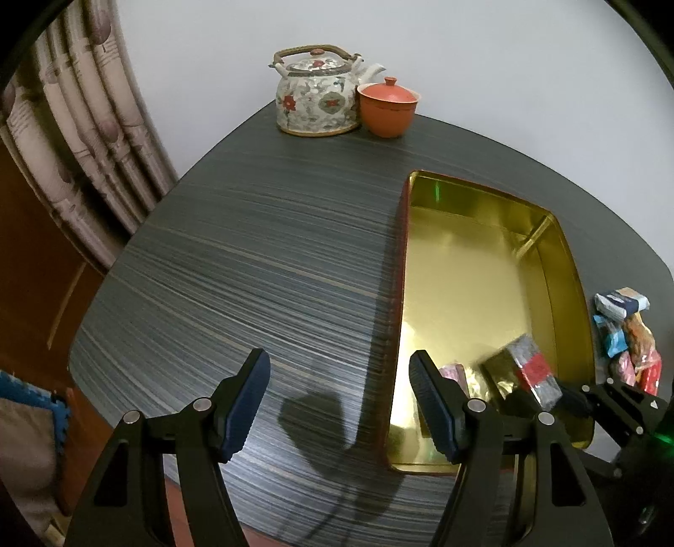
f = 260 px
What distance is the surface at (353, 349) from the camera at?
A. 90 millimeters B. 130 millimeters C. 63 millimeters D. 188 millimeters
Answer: D.
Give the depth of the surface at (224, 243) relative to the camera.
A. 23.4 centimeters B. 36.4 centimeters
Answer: A.
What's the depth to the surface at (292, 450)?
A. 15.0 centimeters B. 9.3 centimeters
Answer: A.
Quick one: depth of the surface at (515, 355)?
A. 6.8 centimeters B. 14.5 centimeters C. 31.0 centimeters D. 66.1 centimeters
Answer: B.
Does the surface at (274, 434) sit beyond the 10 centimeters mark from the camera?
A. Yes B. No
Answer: A.
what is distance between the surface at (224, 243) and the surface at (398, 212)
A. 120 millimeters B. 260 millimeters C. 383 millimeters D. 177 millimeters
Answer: D.
